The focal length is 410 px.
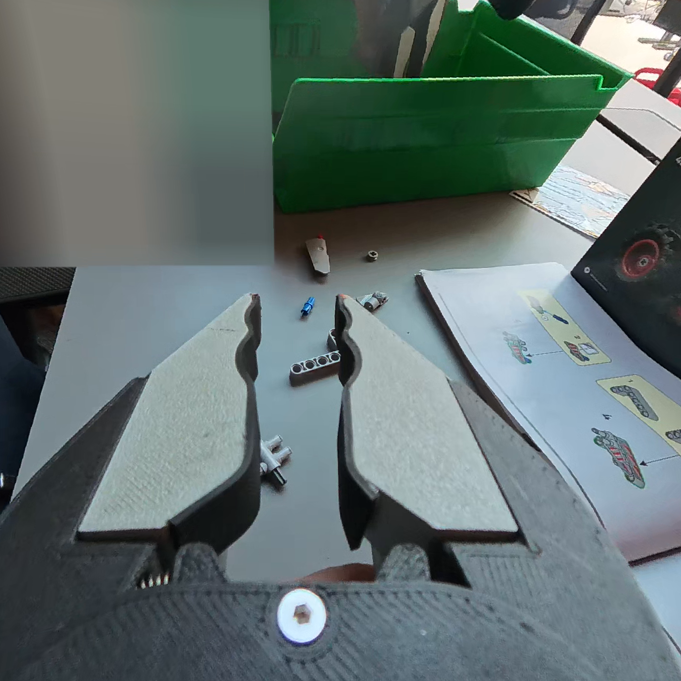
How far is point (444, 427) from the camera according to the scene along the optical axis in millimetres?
85

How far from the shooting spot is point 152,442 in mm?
74

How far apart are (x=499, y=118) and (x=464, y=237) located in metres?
0.090

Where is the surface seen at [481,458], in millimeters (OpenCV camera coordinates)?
(25, 22, 79)

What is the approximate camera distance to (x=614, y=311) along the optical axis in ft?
1.004

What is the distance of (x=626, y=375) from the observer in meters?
0.266

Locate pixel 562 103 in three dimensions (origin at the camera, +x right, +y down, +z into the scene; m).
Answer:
(0.170, -0.186, 0.336)

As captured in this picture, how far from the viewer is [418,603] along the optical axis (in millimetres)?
53

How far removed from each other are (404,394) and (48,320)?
39.7cm

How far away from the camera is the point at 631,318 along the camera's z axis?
295mm

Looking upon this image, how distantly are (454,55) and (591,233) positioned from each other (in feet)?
0.875

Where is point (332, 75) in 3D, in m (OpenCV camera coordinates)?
(-0.012, -0.285, 0.434)

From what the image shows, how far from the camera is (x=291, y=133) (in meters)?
0.267

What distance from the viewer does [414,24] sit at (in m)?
0.387

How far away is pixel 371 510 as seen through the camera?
0.233 ft
